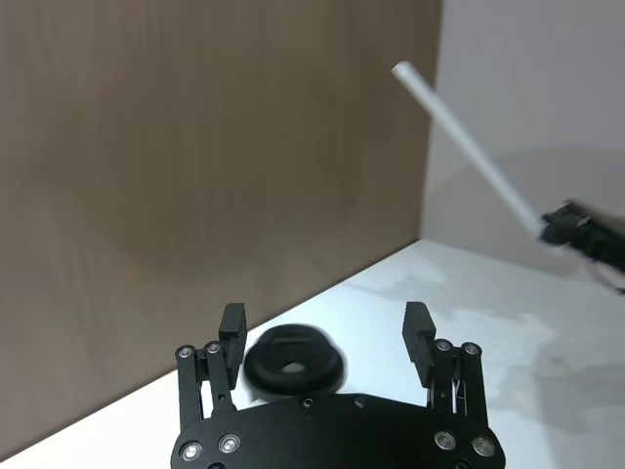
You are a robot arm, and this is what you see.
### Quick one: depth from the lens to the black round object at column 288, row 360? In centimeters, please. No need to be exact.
32 cm

